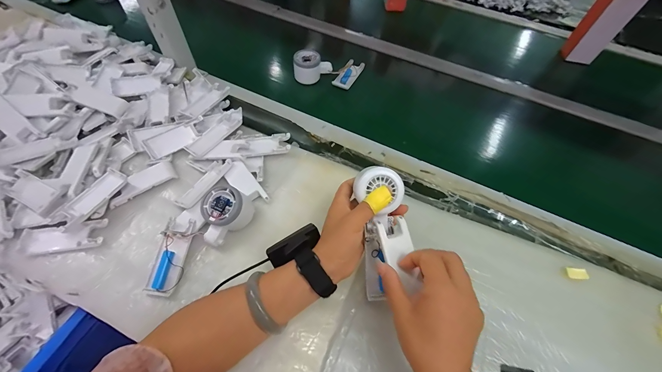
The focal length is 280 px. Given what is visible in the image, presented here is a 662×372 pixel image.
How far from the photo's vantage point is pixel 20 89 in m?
0.472

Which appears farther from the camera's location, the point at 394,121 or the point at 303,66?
the point at 394,121

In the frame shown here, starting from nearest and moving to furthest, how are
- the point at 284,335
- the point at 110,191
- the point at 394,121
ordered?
the point at 284,335
the point at 110,191
the point at 394,121

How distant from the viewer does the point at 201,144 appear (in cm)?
48.6

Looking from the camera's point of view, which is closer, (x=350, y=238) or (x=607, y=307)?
(x=350, y=238)

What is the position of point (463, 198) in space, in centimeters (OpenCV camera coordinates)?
(22.7, 2.1, 47.9)

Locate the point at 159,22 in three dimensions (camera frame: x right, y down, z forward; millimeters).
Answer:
(-323, -309, 529)

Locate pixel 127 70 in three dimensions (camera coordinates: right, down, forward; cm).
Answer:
(-40.1, -22.7, 55.1)

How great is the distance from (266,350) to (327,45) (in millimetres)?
1025

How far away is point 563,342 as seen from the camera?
355 millimetres

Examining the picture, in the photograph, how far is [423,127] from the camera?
136.0 cm

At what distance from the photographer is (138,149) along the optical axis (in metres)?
0.471

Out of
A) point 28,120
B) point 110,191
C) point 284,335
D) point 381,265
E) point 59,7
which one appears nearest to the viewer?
point 381,265

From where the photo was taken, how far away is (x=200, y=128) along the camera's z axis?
1.664 ft

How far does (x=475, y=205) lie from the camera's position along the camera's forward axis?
47.0 cm

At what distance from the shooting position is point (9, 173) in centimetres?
42.5

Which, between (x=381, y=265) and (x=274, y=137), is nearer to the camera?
(x=381, y=265)

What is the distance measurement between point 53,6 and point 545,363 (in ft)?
4.291

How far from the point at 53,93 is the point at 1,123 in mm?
88

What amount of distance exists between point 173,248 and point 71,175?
0.206 m

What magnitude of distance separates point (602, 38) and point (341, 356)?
3.014ft

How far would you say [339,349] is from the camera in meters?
0.346

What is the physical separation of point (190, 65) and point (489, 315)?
721 mm
